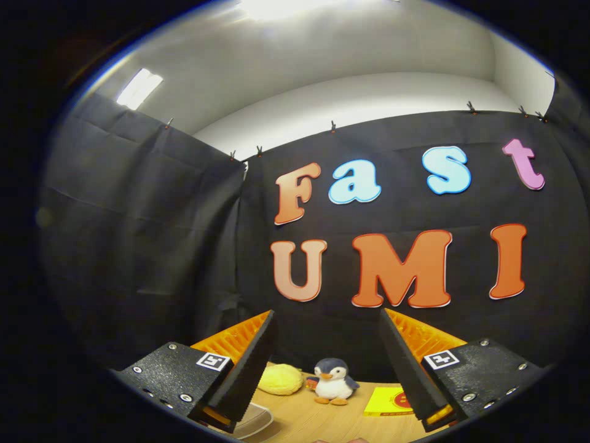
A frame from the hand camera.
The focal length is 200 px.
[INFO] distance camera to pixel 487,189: 18.1 inches.
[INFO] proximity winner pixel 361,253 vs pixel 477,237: Pixel 477,237.
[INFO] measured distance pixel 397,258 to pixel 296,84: 96.6 inches.
